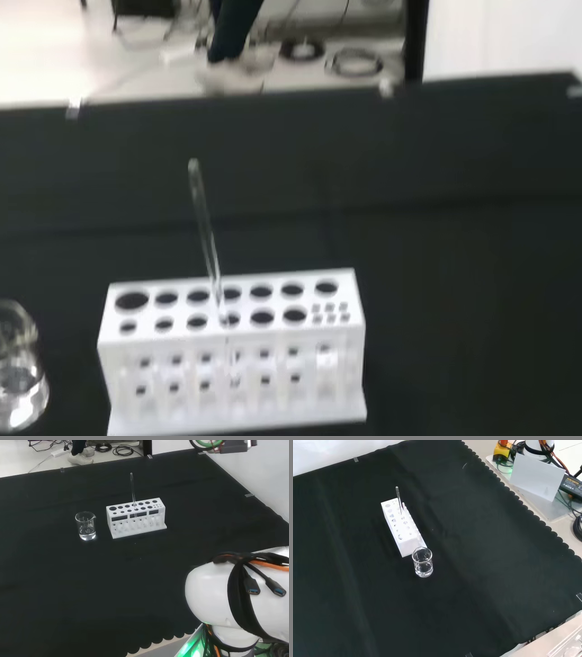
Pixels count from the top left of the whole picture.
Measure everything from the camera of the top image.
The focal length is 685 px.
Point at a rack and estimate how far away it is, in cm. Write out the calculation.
Position in the image: (229, 353)
Endpoints: (101, 364), (364, 341)
Apparent size = sqrt((364 - 101)**2 + (364 - 341)**2) = 264 px
Actual size ~ 22.8 cm
Distance from the camera = focal length * actual size / apparent size = 685 * 22.8 / 264 = 59.2 cm
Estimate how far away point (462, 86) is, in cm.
113.0
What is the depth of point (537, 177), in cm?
92.1
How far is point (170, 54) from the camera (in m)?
2.86
